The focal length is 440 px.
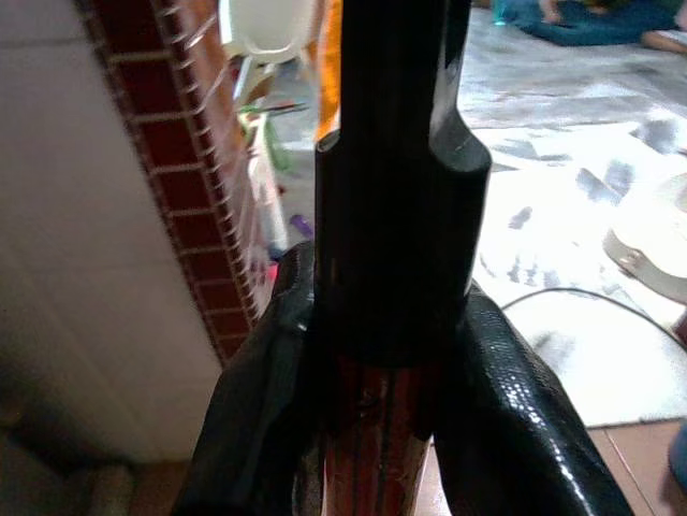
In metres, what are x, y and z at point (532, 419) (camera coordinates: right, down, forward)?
(0.024, 0.021, 0.055)

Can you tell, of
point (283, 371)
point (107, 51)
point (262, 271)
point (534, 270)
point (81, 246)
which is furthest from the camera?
point (534, 270)

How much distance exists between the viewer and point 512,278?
3.834 feet

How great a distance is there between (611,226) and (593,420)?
0.57 meters

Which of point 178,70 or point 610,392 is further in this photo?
point 610,392

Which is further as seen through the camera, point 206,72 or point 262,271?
point 262,271

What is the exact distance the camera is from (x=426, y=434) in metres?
0.08

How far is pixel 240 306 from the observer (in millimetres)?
561

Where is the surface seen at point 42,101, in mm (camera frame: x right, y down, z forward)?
(-274, -139, 391)

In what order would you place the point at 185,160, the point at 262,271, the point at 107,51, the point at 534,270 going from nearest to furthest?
the point at 107,51, the point at 185,160, the point at 262,271, the point at 534,270

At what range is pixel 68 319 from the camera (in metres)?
0.58

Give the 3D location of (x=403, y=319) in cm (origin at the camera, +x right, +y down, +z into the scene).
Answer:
(0.8, 0.9, 6.0)

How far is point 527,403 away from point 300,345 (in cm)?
3.1

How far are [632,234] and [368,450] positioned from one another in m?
1.31

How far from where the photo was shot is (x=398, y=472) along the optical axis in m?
0.08

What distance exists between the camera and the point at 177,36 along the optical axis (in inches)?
14.30

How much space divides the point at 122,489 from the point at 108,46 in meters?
0.79

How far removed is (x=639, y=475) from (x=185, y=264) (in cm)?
88.8

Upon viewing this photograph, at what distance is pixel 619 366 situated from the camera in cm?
95.3

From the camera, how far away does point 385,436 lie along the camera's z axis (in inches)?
2.90

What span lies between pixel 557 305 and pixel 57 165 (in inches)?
42.15

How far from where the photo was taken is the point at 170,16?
0.35 meters
